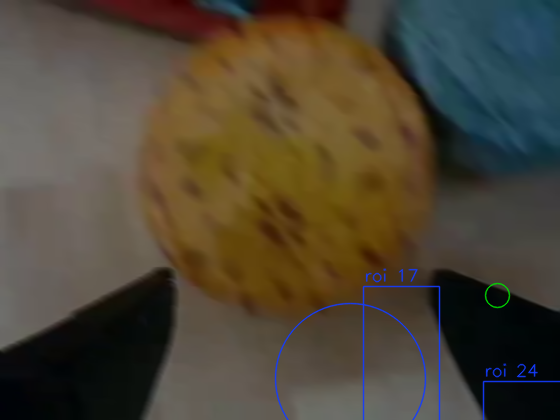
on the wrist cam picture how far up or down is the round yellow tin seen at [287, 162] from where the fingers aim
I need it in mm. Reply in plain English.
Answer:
Moving 40 millimeters up aligns it.
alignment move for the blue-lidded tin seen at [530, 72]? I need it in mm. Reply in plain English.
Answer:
Move the gripper 37 millimeters to the right and 57 millimeters up.
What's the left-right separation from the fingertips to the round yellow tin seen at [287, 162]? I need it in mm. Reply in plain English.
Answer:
6 millimeters to the left to line up with the round yellow tin seen at [287, 162].
